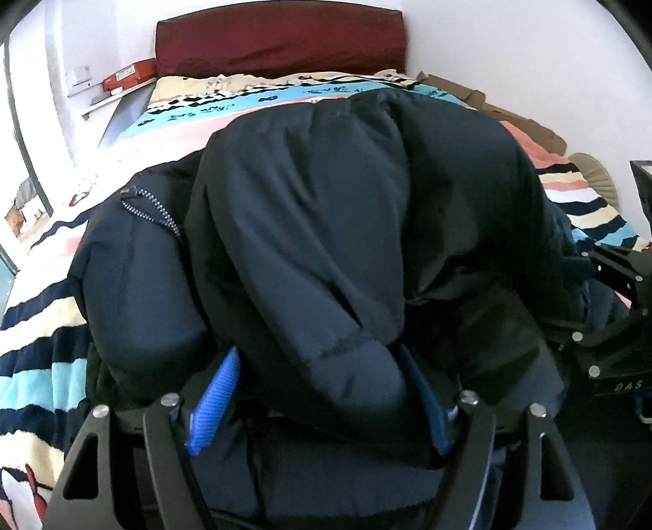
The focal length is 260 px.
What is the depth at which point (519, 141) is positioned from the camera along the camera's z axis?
0.661 meters

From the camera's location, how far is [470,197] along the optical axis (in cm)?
11.0

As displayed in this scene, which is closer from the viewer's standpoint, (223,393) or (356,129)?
(223,393)

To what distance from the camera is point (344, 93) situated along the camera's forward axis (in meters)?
0.891

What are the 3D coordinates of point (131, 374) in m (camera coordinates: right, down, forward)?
(-0.093, 0.052, 0.092)

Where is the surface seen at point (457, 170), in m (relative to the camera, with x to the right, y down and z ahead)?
(0.062, -0.045, 0.107)

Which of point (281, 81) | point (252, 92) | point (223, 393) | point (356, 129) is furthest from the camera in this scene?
point (281, 81)

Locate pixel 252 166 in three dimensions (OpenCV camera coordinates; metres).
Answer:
(-0.029, -0.040, 0.096)

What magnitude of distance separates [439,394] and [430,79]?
1669 millimetres

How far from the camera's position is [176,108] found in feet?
2.756

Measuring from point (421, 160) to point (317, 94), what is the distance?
0.979 m

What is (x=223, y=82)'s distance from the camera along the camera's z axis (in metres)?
1.022

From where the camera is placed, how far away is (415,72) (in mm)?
1261

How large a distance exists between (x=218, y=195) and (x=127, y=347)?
8.3cm

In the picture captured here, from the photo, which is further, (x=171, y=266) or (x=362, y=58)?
(x=362, y=58)

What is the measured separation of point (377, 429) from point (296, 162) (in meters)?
0.107

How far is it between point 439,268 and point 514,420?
0.075m

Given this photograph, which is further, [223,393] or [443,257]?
[443,257]

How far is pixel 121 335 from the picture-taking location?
0.093m

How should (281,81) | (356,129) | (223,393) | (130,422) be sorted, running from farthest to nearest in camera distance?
(281,81) → (356,129) → (223,393) → (130,422)

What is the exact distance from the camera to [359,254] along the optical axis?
10.1cm

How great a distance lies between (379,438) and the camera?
3.05 inches

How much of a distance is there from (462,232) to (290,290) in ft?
0.275
